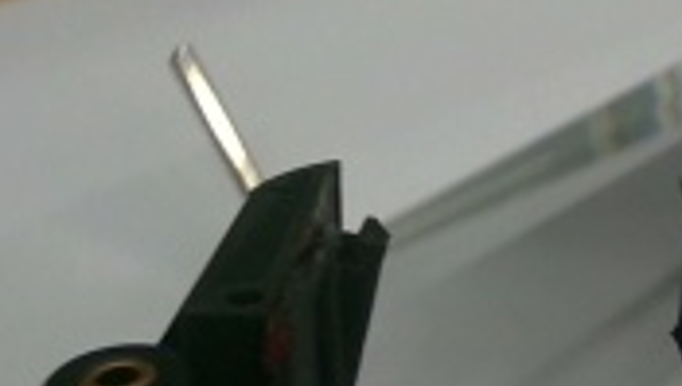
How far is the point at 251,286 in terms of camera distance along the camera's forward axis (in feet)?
0.258

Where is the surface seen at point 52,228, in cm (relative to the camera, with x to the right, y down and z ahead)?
(-8.2, 1.0, 25.5)

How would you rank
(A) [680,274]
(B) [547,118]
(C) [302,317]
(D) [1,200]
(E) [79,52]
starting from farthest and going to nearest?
(E) [79,52]
(B) [547,118]
(D) [1,200]
(A) [680,274]
(C) [302,317]

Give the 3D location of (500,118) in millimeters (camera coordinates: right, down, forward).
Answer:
(56, -26, 290)

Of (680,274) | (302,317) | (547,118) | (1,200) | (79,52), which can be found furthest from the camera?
(79,52)

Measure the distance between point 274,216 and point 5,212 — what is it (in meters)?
0.189

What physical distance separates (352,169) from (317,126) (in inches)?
1.02

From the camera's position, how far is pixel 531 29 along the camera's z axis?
0.337 meters

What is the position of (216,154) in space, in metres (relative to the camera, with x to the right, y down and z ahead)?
(-0.039, -0.012, 0.279)

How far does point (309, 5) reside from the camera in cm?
35.1

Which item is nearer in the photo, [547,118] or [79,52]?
[547,118]

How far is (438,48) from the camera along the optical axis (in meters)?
0.325

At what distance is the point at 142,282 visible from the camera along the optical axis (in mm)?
237

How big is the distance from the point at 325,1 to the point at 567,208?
149 millimetres

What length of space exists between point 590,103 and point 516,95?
0.027 m

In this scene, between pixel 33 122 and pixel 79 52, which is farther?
pixel 79 52

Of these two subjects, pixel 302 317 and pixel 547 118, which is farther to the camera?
pixel 547 118

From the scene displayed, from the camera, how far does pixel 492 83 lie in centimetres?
30.7

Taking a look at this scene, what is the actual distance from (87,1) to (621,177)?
0.729 feet

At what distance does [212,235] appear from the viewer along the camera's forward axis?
0.251 metres

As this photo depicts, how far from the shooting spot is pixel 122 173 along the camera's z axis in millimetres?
273

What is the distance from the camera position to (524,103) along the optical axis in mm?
298

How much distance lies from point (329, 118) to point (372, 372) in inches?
4.21
